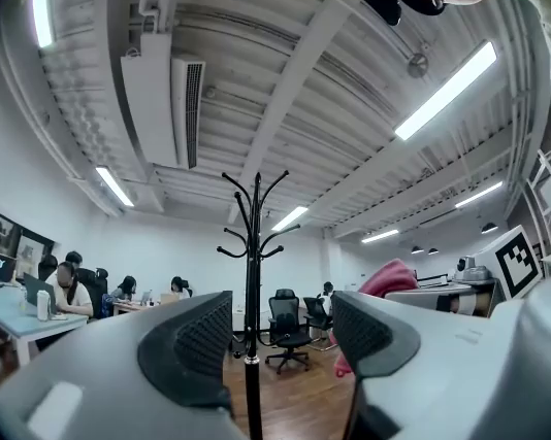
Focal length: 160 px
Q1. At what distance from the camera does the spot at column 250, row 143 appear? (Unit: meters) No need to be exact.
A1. 1.88 m

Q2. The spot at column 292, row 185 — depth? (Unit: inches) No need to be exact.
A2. 108 in

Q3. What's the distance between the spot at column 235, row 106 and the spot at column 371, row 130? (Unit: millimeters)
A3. 1601 mm

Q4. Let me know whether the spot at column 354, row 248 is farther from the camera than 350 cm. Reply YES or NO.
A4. YES

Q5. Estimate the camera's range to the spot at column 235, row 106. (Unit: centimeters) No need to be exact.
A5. 139 cm

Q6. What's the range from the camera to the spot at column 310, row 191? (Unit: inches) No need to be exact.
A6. 114 in

